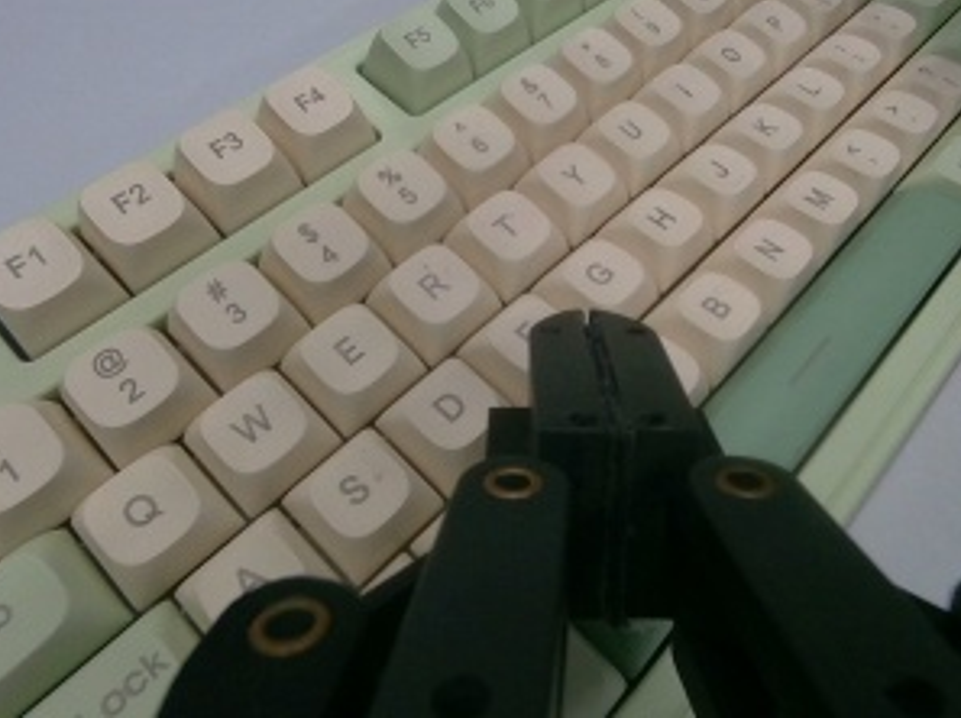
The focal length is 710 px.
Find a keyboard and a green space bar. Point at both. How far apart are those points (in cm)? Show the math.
Keyboard: pixel (726, 140), depth ≈ 15.3 cm
Green space bar: pixel (791, 386), depth ≈ 12.0 cm
Offset across the image ≈ 5.1 cm
Depth offset = 15.3 - 12.0 = 3.3 cm
Straight-line distance = √(offset across the image² + depth offset²) = √(5.1² + 3.3²) = 6.1 cm
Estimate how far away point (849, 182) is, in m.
0.15
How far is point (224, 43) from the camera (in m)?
0.20
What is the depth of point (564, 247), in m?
0.14
